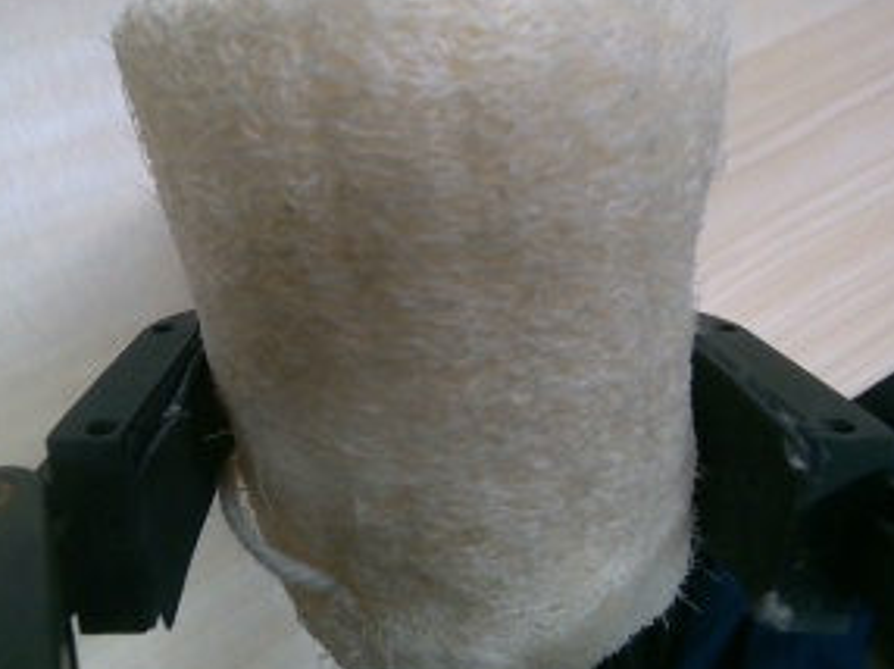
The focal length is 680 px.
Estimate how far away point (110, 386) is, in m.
0.077
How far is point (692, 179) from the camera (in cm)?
6.1
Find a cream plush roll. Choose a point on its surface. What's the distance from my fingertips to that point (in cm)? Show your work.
Where the fingertips would meet: pixel (430, 354), depth ≈ 11.4 cm
Cream plush roll: pixel (429, 107), depth ≈ 5.1 cm
Forward = object depth − fingertip depth = 5.1 − 11.4 = -6.3 cm
Right of the fingertips ≈ -0.5 cm
Down from the fingertips ≈ -2.3 cm
Distance = √(forward² + right² + down²) = √((-6.3)² + (-0.5)² + (-2.3)²) = 6.7 cm
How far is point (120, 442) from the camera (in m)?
0.066
